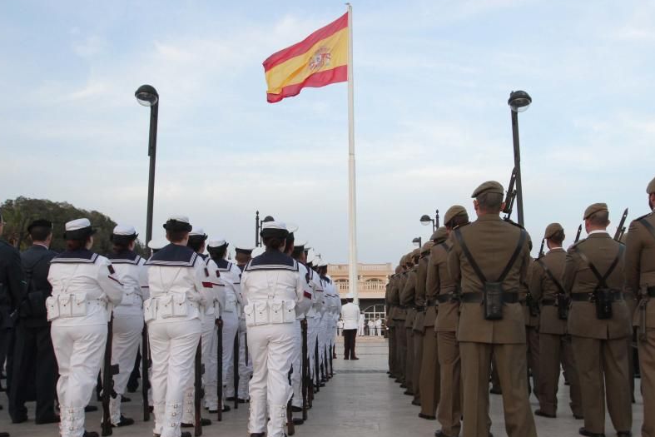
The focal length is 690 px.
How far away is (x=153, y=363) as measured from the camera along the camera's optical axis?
6903 millimetres

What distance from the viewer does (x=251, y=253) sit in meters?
9.88

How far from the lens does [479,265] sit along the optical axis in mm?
5659

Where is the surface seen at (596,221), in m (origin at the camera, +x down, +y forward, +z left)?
(0.04, 7.24, -2.88)

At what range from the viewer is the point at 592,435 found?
6809mm

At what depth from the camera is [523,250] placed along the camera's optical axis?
225 inches

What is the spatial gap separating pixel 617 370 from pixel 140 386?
8.83 metres

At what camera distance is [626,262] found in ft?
19.4

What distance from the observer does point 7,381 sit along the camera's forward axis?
948cm

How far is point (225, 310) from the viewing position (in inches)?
359

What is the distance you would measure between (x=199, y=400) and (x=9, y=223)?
42.1 metres

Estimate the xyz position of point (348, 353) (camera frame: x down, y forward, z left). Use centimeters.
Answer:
(371, 1887, -58)

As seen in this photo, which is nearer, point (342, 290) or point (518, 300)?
point (518, 300)

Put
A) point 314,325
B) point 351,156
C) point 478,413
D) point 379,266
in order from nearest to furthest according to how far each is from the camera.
point 478,413 < point 314,325 < point 351,156 < point 379,266

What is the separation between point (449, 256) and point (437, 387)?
2.74 metres

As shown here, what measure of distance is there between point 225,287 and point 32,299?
7.44ft

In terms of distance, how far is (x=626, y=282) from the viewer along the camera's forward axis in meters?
6.04

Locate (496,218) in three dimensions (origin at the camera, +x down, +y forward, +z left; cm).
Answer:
(0, 581, -144)

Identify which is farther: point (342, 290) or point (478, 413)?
point (342, 290)

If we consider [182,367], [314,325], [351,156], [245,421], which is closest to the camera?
[182,367]

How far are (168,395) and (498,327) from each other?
3282 mm

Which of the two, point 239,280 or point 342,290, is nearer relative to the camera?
point 239,280

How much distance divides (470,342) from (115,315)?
431 cm
